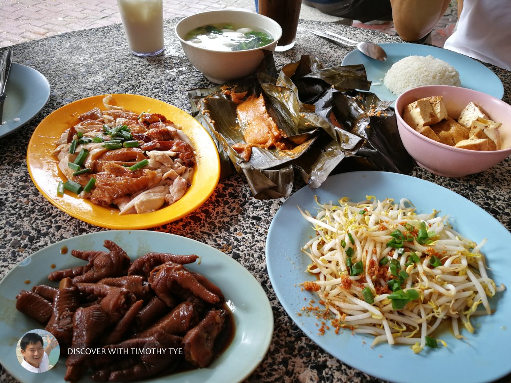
Length of the blue plate with rice at (404, 50) (longest side) in cm? Answer: 23.7cm
Compute the norm of the vector from the banana leaf wrapper at (305, 125) to the metal spoon at (361, 46). Report lengths in cm. Answer: 22.8cm
Checking: how far is the banana leaf wrapper at (305, 125) from my camera right now in cm? Answer: 54.5cm
what is distance of the metal spoon at (361, 46) to the camera
Report lengths in cm. Answer: 69.0cm
